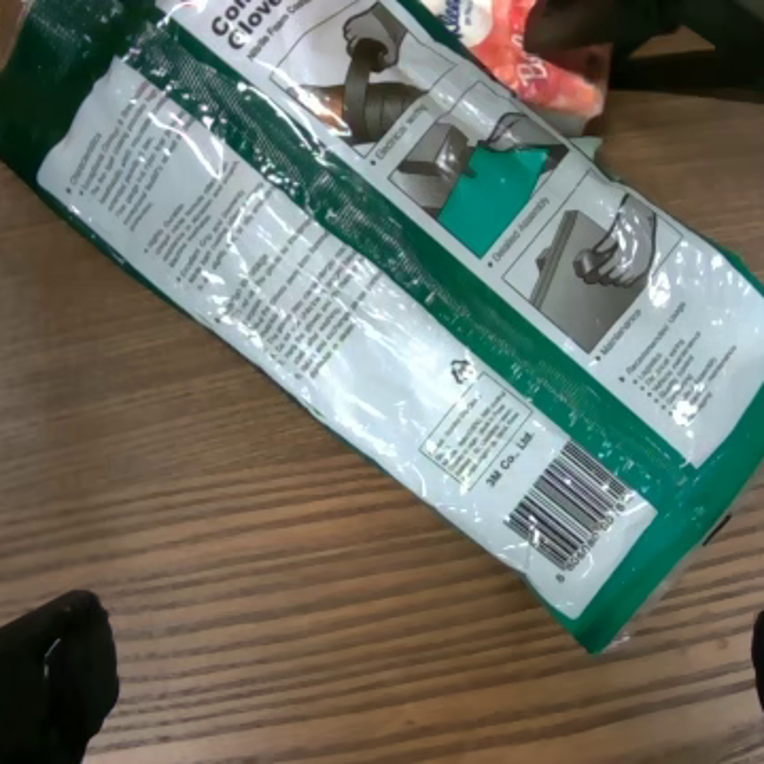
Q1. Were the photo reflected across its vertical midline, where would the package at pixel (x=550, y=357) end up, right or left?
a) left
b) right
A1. a

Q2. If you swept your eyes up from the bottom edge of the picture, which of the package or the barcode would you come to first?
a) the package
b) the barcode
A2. b

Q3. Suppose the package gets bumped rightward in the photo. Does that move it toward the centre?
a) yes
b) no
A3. b

